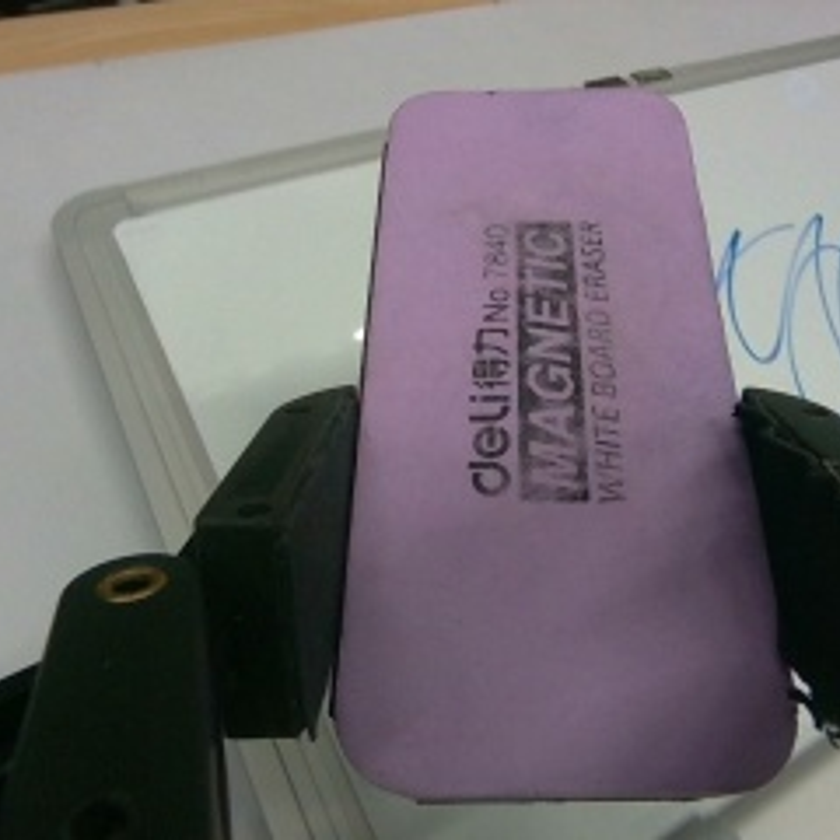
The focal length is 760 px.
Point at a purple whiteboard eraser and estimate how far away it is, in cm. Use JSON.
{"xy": [561, 673], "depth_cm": 8.0}
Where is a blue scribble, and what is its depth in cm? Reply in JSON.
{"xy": [838, 302], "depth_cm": 25.8}
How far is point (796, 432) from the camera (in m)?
0.084
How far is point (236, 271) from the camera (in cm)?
24.0
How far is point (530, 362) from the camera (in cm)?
9.7
